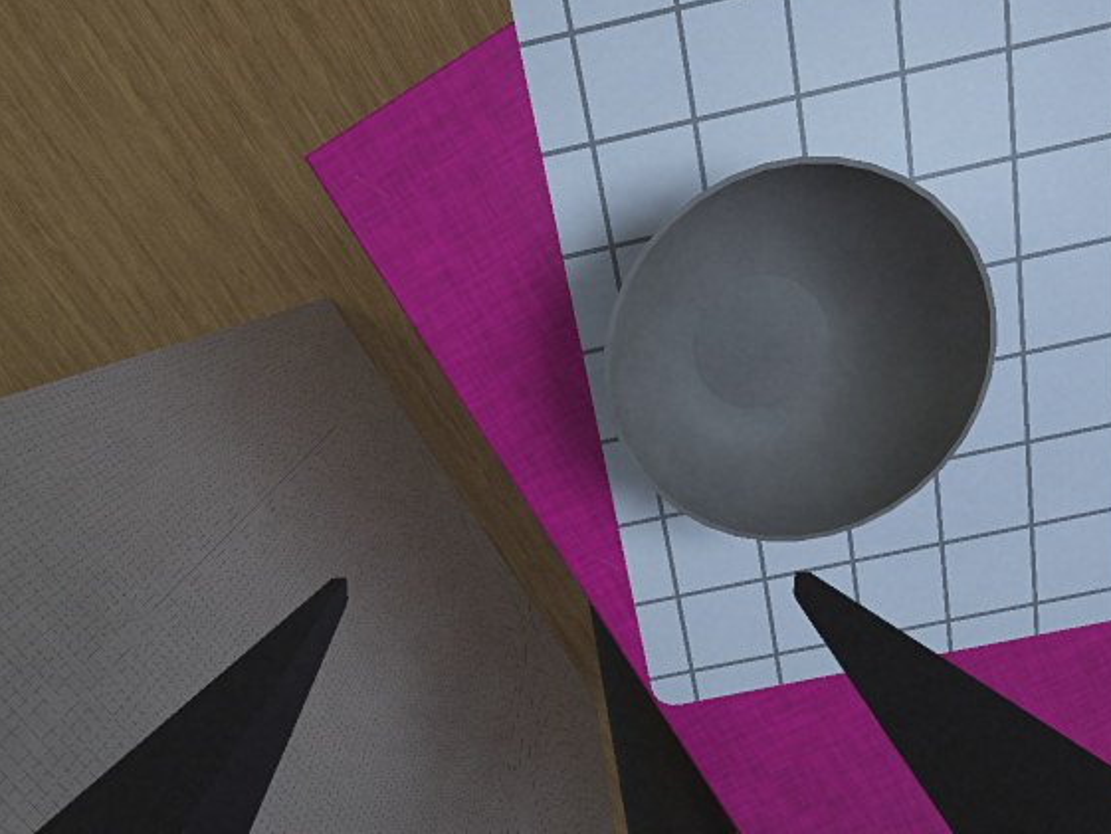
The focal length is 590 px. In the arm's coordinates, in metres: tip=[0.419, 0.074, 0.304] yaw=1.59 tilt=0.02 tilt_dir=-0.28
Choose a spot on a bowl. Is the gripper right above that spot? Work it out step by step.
Bowl: at (801, 349)
Going straight down, the gripper lands at: (543, 366)
Offset right in the image ≈ 0.144 m
Offset up in the image ≈ 0.010 m
Image right, in the arm's axes = (cos(yaw), sin(yaw)) = (cos(1.59), sin(1.59)) = (-0.019, 1.000)
Image up, in the arm's axes = (-sin(yaw), cos(yaw)) = (-1.000, -0.019)
Move = offset right · image right + offset up · image up = 0.144 · (-0.019, 1.000) + 0.010 · (-1.000, -0.019) = (-0.013, 0.144) m
Goal = tip + move = (0.419, 0.074) + (-0.013, 0.144) = (0.406, 0.218) m
Distance to move = √((-0.013)² + 0.144²) = 0.145 m
Lined up (within 0.02 m)? 0.145 ≥ 0.02, so no
